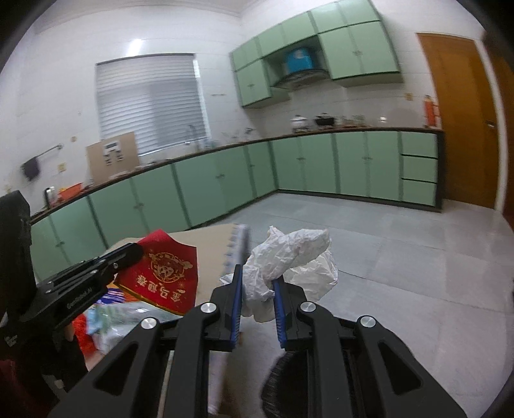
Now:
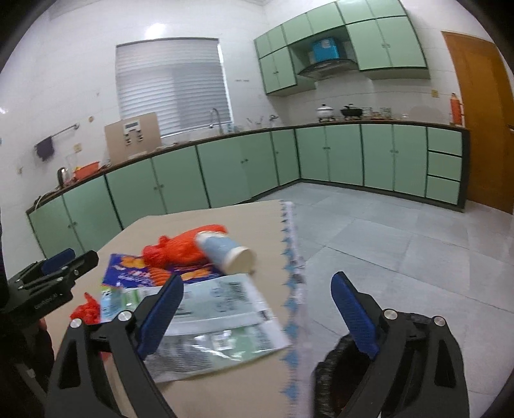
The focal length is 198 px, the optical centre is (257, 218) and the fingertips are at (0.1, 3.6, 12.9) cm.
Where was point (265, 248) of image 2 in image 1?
[211, 271]
